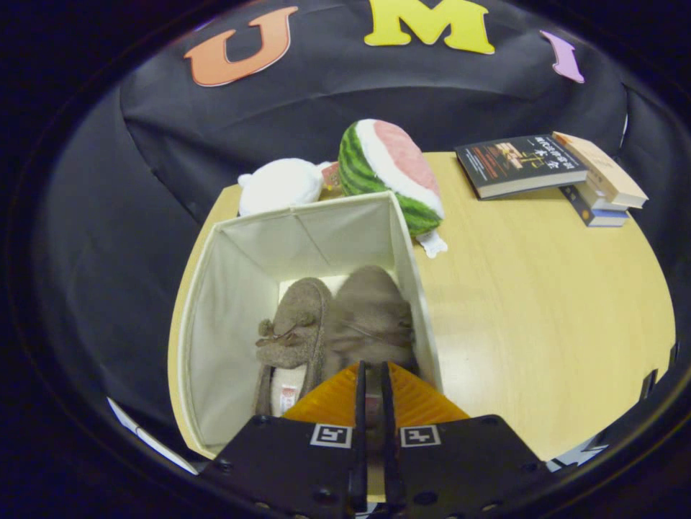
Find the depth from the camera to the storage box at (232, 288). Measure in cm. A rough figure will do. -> 23 centimetres
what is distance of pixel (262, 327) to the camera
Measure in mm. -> 258 millimetres
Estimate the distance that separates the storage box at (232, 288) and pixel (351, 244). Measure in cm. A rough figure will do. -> 14 centimetres
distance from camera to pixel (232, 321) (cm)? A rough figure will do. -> 22 centimetres
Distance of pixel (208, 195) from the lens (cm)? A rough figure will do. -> 69 centimetres
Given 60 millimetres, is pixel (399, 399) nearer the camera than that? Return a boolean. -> false
